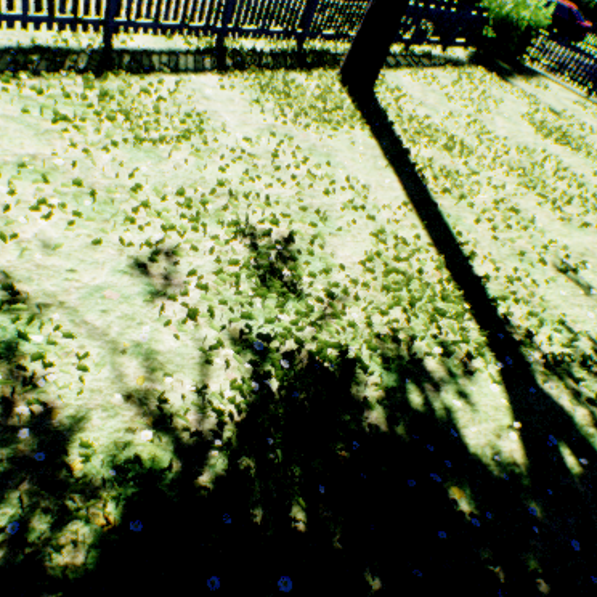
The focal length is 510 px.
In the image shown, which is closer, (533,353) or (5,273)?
(5,273)

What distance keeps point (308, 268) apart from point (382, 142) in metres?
4.74

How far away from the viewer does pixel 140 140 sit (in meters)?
6.45

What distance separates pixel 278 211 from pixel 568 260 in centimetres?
499

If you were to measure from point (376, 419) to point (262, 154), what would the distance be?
14.8 feet

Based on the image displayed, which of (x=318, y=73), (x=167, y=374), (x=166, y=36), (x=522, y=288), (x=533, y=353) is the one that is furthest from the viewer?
(x=318, y=73)

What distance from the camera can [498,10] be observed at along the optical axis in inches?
708

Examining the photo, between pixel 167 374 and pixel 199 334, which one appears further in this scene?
pixel 199 334

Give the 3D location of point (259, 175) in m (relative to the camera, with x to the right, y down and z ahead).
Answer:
(-0.54, -1.59, 6.86)

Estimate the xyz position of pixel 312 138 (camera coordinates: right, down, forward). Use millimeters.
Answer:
(181, -2549, 8565)

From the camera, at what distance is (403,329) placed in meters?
5.57

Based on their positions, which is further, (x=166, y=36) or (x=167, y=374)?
(x=166, y=36)

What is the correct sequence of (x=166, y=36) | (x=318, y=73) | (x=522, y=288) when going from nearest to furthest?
(x=522, y=288)
(x=166, y=36)
(x=318, y=73)

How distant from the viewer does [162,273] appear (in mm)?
4834

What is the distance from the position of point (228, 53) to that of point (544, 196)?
21.6 feet

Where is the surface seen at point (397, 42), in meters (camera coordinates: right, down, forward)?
(2.66, -7.05, 15.16)

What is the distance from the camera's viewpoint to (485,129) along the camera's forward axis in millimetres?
12573

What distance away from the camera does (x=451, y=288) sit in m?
6.60

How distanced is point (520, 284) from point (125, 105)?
591 cm

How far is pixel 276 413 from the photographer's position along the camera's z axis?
13.2ft

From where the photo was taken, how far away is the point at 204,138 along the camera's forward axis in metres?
7.13

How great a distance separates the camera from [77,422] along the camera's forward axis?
133 inches

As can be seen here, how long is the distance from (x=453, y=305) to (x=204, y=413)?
356 centimetres
